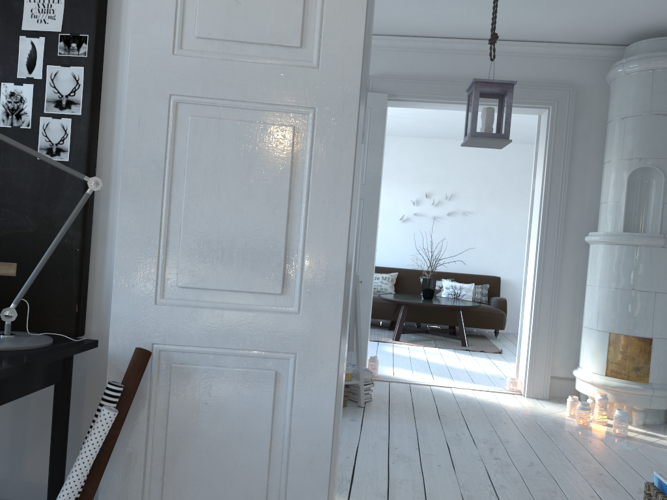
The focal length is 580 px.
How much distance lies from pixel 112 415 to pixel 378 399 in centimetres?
297

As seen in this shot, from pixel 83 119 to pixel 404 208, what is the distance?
23.5 ft

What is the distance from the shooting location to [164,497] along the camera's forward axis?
5.53ft

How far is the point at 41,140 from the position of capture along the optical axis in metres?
1.80

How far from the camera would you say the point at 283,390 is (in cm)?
170

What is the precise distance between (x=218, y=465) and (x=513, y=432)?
251 centimetres

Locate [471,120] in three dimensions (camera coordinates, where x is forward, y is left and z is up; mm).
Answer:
(3041, -729, 737)

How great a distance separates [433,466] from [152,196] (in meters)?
2.09

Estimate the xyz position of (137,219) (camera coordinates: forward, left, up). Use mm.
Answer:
(1656, 561, 119)

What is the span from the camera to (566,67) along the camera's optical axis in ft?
15.1

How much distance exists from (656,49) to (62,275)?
415 cm

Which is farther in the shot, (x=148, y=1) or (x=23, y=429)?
(x=23, y=429)

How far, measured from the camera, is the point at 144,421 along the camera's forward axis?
168cm

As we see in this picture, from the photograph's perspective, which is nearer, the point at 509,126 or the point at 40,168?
the point at 40,168

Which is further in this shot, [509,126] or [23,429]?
[509,126]

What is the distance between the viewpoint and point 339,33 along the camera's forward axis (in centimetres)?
167

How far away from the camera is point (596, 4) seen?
3801 millimetres

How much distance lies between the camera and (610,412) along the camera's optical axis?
4172 mm

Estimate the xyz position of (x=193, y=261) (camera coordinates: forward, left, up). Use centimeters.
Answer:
(167, 41, 0)

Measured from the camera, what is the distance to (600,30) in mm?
4224

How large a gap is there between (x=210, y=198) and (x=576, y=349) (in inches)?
152

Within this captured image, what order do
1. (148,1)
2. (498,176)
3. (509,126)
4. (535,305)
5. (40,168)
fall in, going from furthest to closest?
(498,176), (535,305), (509,126), (40,168), (148,1)

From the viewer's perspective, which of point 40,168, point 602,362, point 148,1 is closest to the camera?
point 148,1
